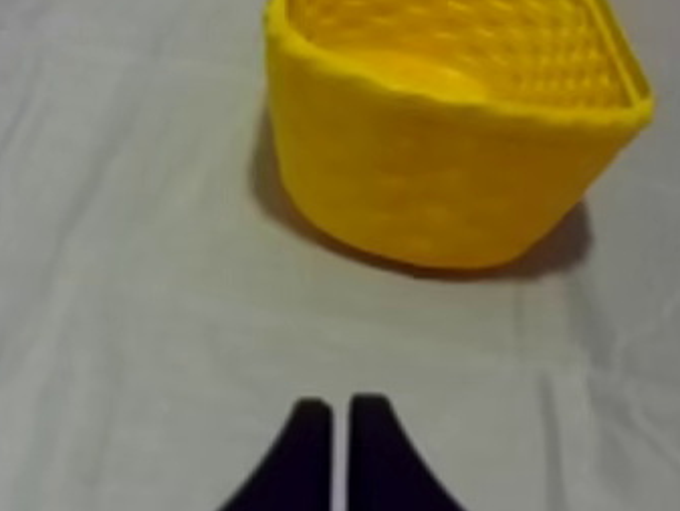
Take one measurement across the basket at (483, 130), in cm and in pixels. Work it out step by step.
Actual size ≈ 15.6 cm
Opposite edges: (267, 38), (620, 147)
Apparent size = sqrt((620 - 267)^2 + (147 - 38)^2) = 369 px
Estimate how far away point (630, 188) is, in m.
0.47
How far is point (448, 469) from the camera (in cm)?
30.5
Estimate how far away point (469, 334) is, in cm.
35.8
